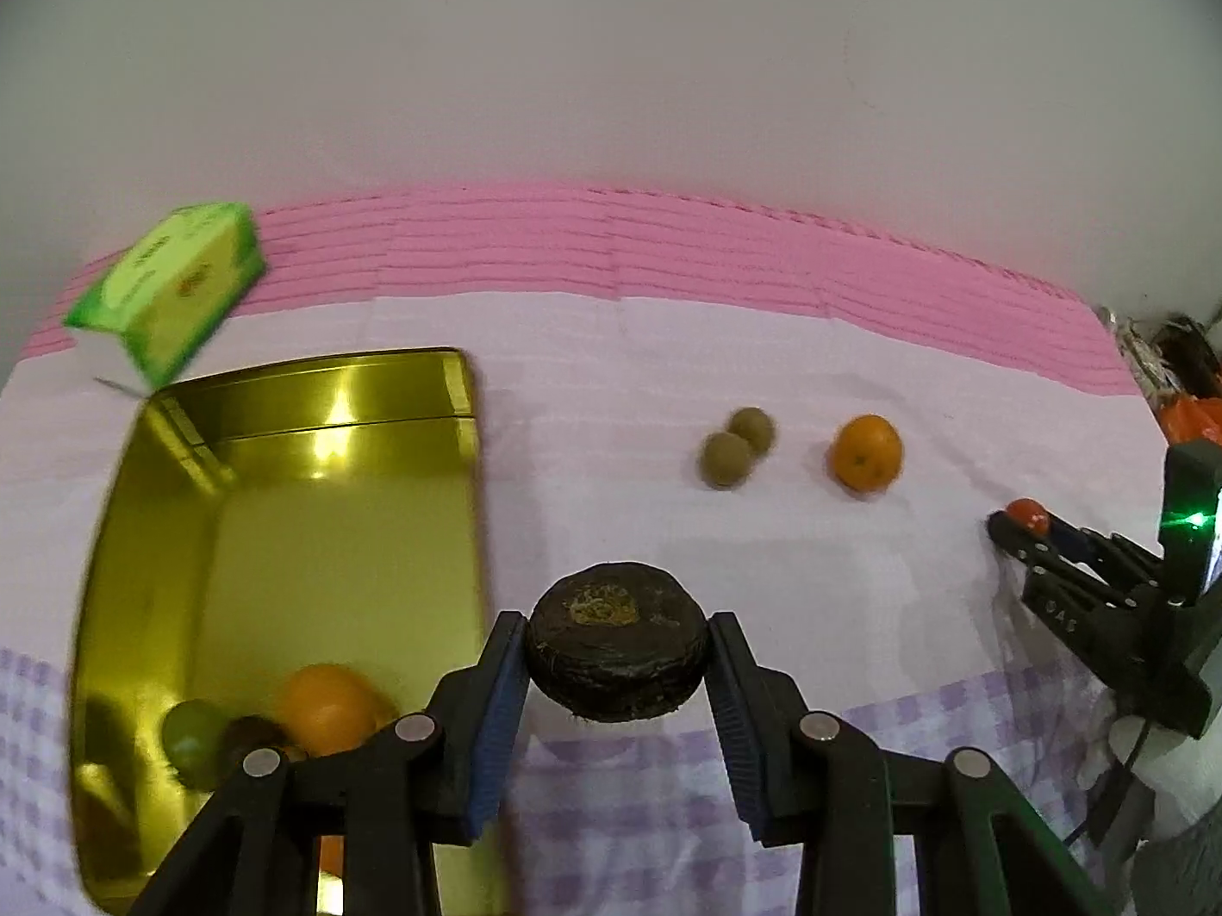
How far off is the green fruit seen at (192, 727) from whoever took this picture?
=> 13.1 centimetres
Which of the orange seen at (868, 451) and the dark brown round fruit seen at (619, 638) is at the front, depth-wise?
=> the dark brown round fruit
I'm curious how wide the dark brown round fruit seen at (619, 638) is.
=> 3.6 centimetres
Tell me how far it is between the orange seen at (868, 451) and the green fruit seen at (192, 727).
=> 31.2 centimetres
